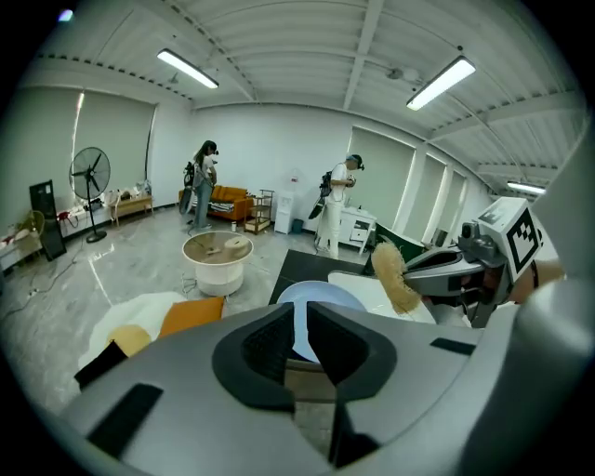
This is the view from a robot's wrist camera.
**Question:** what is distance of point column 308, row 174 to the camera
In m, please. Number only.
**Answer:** 2.717

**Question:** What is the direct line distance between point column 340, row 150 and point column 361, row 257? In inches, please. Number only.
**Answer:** 84.7

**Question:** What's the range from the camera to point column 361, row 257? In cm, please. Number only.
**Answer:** 246.3

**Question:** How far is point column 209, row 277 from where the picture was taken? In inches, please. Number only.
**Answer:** 39.2

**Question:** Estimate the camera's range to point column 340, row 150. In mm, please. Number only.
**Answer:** 2498

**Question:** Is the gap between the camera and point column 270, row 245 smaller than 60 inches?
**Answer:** No

